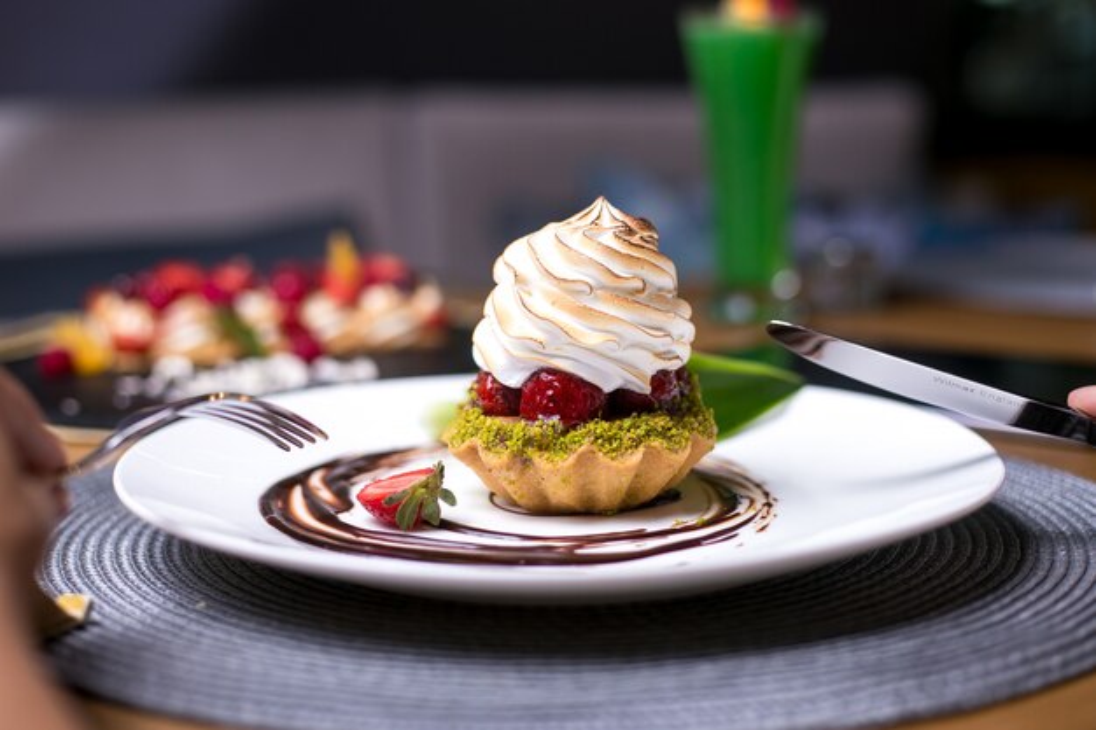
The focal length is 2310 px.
### So how far away from us is the fruit on background plate at (249, 312) in this picture? Use centimeters.
It's about 115.6 centimeters away.

### How far does the green beverage at (751, 149) sit from the white ceramic plate at (793, 459)? Use centimeters.
Around 51.2 centimeters.

### How far apart are the strawberry slice on plate at (408, 498) and the fruit on background plate at (249, 312) in real space, point to point? Use centimeters.
~48.7 centimeters

